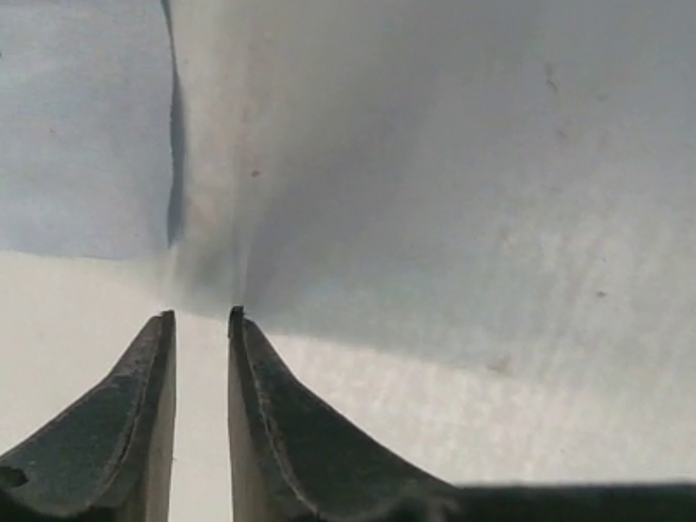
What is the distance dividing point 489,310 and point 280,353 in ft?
0.142

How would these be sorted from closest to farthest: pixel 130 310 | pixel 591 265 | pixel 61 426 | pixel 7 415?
1. pixel 61 426
2. pixel 591 265
3. pixel 130 310
4. pixel 7 415

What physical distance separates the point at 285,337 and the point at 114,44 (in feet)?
0.223

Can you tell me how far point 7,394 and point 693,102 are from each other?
0.160m

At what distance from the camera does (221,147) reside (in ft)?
0.450

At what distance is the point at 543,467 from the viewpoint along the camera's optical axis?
16.3cm

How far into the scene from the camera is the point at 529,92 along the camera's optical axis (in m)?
0.125

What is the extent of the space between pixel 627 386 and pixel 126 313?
101 millimetres

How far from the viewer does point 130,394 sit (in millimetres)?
98

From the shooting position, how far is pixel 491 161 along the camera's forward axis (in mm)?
132

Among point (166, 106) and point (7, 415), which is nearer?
point (166, 106)

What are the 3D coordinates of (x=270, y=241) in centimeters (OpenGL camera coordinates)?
(-1.6, 0.4, -14.6)

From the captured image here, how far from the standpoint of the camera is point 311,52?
126 millimetres

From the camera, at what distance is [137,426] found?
88mm

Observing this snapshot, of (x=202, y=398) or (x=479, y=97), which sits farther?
(x=202, y=398)

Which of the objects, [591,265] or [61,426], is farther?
[591,265]

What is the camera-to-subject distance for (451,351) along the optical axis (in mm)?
152

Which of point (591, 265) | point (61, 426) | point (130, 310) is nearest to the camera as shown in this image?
point (61, 426)

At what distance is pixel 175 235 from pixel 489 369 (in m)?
0.067

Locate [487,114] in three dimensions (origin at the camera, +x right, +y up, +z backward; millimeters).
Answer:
(22, 24, -128)

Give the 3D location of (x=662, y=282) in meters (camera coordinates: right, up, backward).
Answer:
(0.052, -0.004, -0.139)

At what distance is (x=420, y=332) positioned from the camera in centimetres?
15.1

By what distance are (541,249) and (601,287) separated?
0.042 ft
